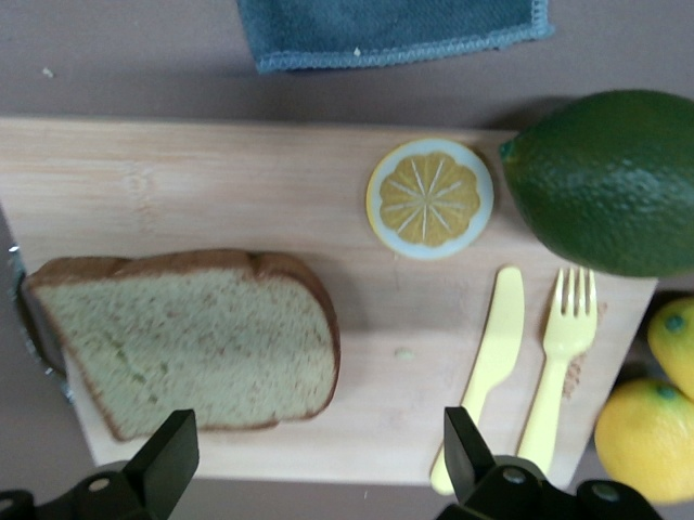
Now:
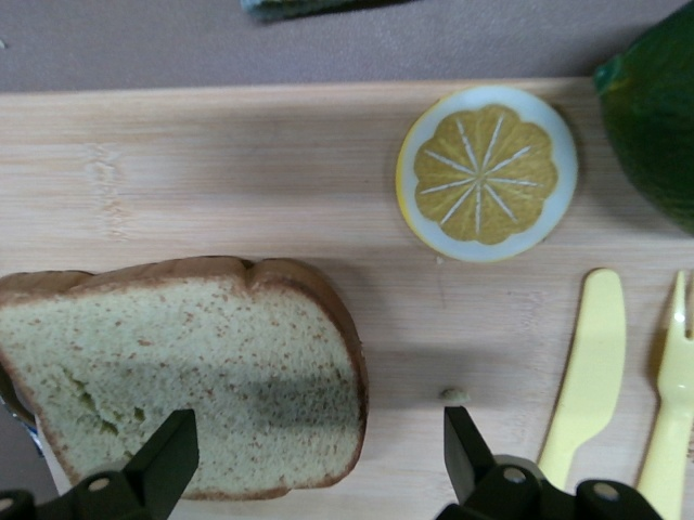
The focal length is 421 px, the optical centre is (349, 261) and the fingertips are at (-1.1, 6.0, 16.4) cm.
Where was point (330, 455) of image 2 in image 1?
[310, 397]
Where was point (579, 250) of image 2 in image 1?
[494, 252]
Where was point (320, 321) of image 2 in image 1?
[308, 300]
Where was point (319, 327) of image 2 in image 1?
[307, 305]
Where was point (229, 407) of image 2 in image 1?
[236, 362]
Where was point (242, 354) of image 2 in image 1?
[248, 324]
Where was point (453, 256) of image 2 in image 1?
[406, 254]
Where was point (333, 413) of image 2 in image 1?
[314, 366]
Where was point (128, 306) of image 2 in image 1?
[161, 287]
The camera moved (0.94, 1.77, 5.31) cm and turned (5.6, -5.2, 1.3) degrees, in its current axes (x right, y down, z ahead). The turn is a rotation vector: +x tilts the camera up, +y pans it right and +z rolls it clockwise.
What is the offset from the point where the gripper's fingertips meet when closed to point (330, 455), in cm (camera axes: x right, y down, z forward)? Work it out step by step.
Same point in image 1: (310, 397)
Lens distortion: small
Corrected for the turn = (310, 397) rotated by (-5.6, 5.2, -1.3) degrees = (351, 444)
Disparity in x = 351 - 330 = 21 px
Pixels from centre = 351 - 349 = 2 px
Depth = (focal length × move right - pixels from centre × move ahead) / disparity = (421 × 0.94 - 2 × 5.31) / 21 = (395.74 - 10.62) / 21 = 385.12 / 21 = 18.3 cm
Right of the camera = (x - centre x) × depth / focal length = (330 - 349) × 18.3 / 421 = -0.8 cm
Down from the camera = (y - centre y) × depth / focal length = (455 - 261) × 18.3 / 421 = 8.4 cm
From the fingertips = (right, down, depth) - fingertips = (-0.8, 8.4, 18.3) - (-1.1, 6.0, 16.4) = (0.3, 2.4, 1.9) cm
Would closing now pinch that exact spot? no
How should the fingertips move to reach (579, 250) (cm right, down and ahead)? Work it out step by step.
Same point in image 1: (494, 252)
Lens distortion: small
Corrected for the turn = (494, 252) rotated by (-5.6, 5.2, -1.3) degrees = (539, 290)
Disparity in x = 539 - 579 = -40 px
Pixels from centre = 539 - 349 = 190 px
Depth = (focal length × move right - pixels from centre × move ahead) / disparity = (421 × 0.94 - 190 × 5.31) / (-40) = (395.74 - 1008.9) / (-40) = -613.16 / (-40) = 15.3 cm
Right of the camera = (x - centre x) × depth / focal length = (579 - 349) × 15.3 / 421 = 8.4 cm
Down from the camera = (y - centre y) × depth / focal length = (250 - 261) × 15.3 / 421 = -0.4 cm
From the fingertips = (right, down, depth) - fingertips = (8.4, -0.4, 15.3) - (-1.1, 6.0, 16.4) = (9.5, -6.4, -1.1) cm
Would closing now pinch that exact spot? no
